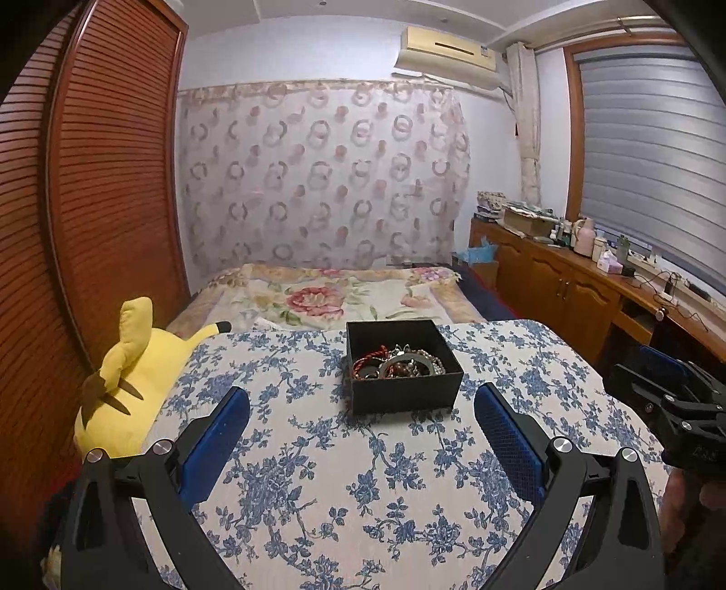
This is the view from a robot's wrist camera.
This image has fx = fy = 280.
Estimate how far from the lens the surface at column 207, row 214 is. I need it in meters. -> Its depth is about 1.869 meters.
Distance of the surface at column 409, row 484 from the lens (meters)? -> Somewhere near 0.231 meters.
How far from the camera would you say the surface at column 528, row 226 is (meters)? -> It's about 1.576 meters away.
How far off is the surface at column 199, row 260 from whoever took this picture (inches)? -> Approximately 79.4 inches.
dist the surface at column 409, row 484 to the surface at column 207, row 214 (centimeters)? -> Around 226.8 centimeters, point to point.
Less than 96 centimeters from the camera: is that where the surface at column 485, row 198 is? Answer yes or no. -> no
